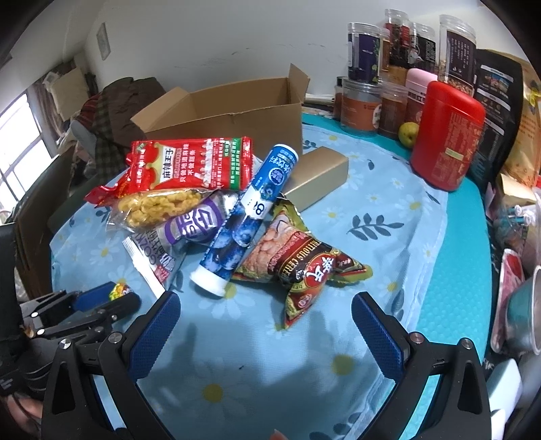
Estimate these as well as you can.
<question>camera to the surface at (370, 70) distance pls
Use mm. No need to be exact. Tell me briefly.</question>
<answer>241 mm from the camera.</answer>
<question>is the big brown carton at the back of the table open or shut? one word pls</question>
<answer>open</answer>
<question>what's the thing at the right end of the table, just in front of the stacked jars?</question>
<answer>a red canister with a lid</answer>
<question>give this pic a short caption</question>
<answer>robot gripper over a table of snacks</answer>
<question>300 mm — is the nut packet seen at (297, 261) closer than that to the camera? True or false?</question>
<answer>True</answer>
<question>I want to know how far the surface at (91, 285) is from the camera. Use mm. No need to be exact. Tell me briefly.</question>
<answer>179 mm or so.</answer>
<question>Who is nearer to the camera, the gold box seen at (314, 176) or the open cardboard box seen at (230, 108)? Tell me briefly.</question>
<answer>The closer one is the gold box.</answer>
